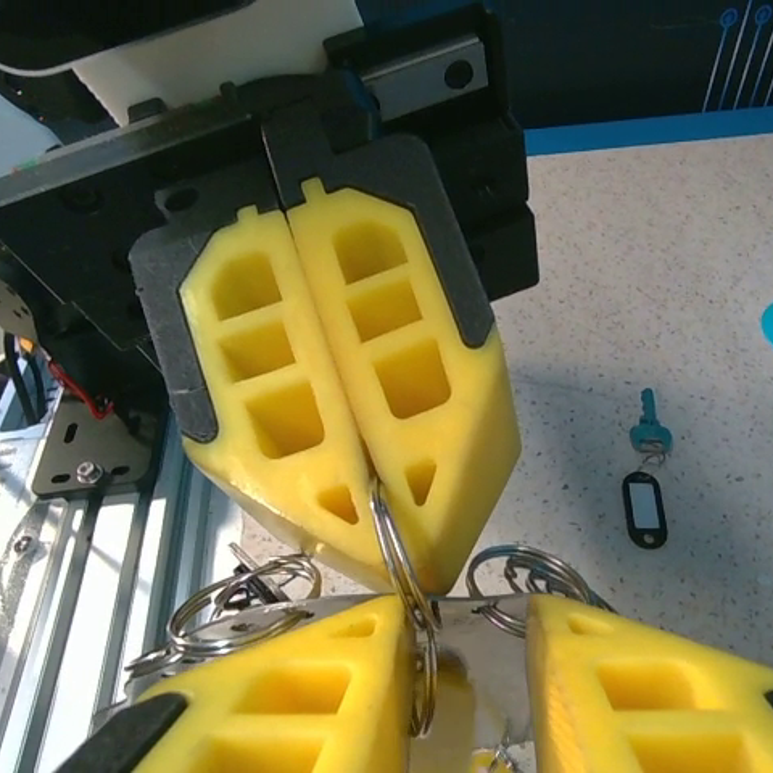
Give the straight-line distance between the small blue key and the tool tip. Use millimetres.
326

